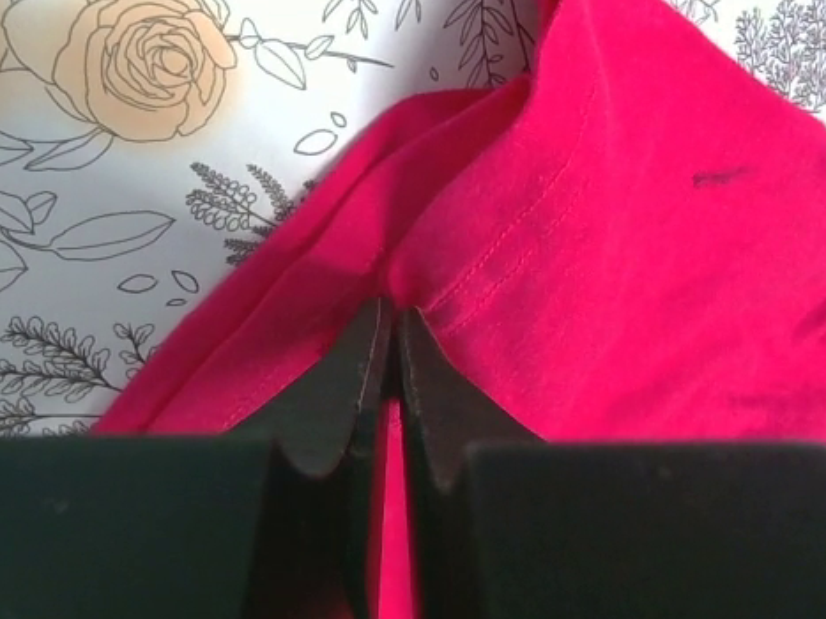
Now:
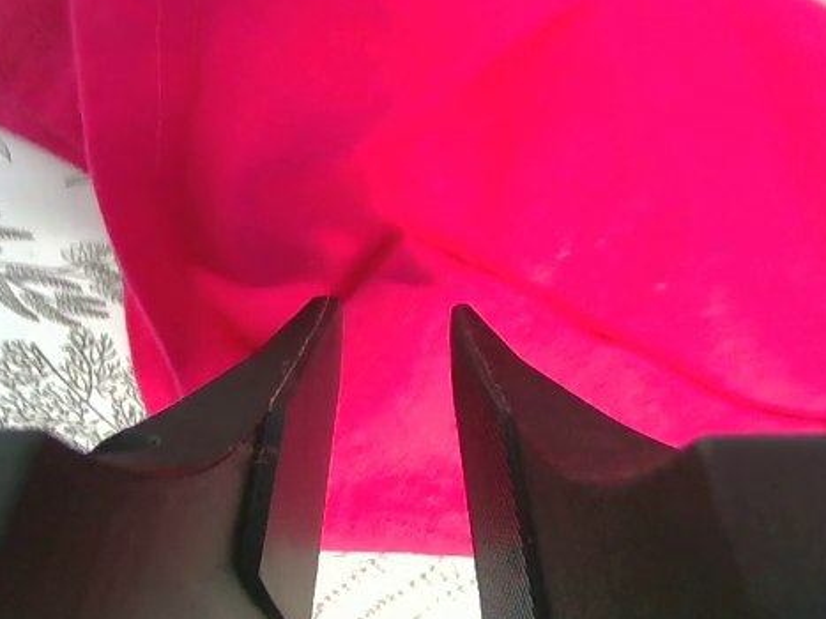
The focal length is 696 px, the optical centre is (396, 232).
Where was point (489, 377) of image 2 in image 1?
on the gripper
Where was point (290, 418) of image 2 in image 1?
on the gripper
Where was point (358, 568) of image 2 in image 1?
out of view
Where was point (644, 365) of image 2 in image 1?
out of view
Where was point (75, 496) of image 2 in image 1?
on the gripper
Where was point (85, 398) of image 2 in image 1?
out of view
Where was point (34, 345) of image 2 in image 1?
out of view
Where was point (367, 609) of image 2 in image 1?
out of view
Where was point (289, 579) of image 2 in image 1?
on the gripper
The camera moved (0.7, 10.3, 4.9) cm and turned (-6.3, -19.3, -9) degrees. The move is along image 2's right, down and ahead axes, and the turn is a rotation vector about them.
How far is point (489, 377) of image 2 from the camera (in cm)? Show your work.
Same point in image 1: it moves with the camera, so can't triangulate
Depth by eye ≈ 9.9 cm
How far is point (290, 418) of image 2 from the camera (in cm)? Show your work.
Same point in image 1: it moves with the camera, so can't triangulate
Depth by eye ≈ 8.6 cm
